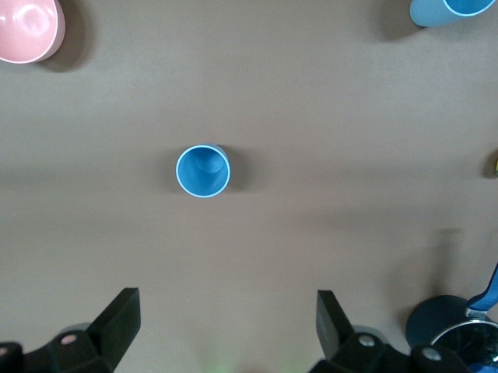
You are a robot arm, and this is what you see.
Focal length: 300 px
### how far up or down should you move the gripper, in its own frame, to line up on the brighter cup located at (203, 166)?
5.3 cm up

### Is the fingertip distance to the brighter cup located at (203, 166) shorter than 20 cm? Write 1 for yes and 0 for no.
0

